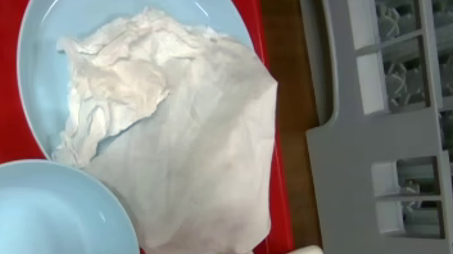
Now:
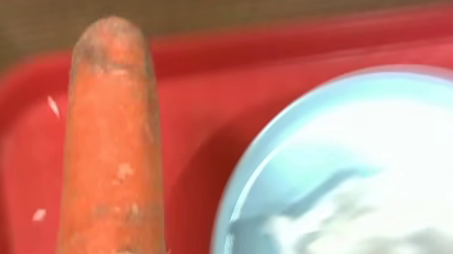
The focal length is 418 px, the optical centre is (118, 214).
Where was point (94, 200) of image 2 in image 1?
out of view
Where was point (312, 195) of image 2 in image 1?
[96, 28]
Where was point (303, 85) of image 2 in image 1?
out of view
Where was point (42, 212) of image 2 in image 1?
out of view
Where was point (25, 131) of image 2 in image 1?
out of view
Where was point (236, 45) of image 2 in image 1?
out of view
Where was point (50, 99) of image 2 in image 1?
out of view
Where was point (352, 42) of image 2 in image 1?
out of view
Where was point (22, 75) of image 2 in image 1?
out of view
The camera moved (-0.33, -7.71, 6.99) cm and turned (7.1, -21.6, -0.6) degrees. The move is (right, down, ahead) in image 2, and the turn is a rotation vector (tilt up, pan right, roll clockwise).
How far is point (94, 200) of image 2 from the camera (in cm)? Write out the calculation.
In image 1: out of view, so can't triangulate
Depth by eye: about 7.5 cm
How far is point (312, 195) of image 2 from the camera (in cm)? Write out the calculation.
In image 1: (96, 28)
Lens distortion: small
Corrected for the turn = (96, 28) rotated by (-7.1, 21.6, 0.6) degrees = (258, 80)
Disparity in y = 80 - 195 = -115 px
Pixels from centre = 80 - 214 = -134 px
Depth = (focal length * move down - pixels from centre * move ahead) / disparity = (418 * (-7.71) - (-134) * 6.99) / (-115) = (-3222.78 - (-936.66)) / (-115) = -2286.12 / (-115) = 19.9 cm
